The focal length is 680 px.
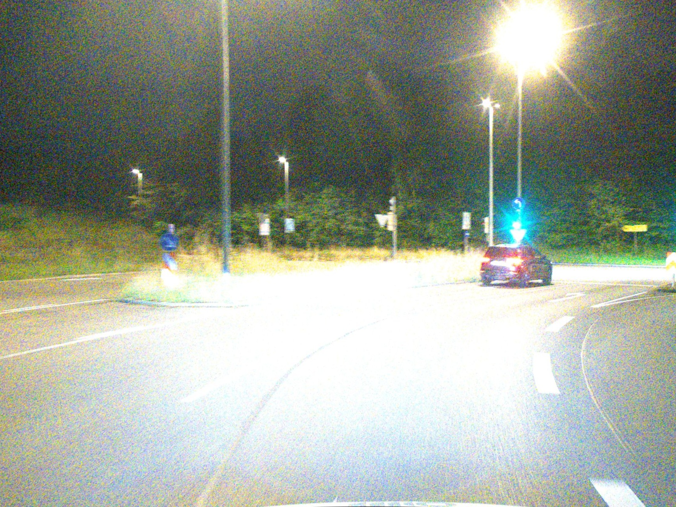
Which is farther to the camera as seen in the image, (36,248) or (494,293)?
(36,248)

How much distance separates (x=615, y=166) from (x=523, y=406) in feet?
184

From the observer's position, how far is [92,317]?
43.2ft

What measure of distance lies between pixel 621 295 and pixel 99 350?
1788cm

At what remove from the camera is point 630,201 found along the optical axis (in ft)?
183

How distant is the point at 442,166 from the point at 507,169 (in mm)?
6745

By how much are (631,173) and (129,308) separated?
5110cm

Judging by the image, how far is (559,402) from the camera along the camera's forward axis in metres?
6.95

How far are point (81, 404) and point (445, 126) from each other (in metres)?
74.7

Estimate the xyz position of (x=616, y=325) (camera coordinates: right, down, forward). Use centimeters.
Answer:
(584, 144, 1408)

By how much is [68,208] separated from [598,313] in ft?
98.1

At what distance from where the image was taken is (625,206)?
178ft

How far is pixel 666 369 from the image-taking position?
29.6 ft

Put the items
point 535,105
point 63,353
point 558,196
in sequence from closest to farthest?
point 63,353 → point 558,196 → point 535,105

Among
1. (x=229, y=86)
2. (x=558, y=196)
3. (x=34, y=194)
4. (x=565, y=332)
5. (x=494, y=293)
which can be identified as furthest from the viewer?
(x=558, y=196)

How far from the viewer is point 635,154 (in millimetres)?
57418

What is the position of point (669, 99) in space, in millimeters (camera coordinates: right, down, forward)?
(29610, -13117, 59656)

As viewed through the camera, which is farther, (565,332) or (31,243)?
(31,243)

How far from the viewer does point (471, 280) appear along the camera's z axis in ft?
90.3

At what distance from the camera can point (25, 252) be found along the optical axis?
2703cm

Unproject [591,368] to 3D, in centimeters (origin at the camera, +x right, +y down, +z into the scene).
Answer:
(343, 149, 910)

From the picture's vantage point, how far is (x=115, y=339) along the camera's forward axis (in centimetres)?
1026
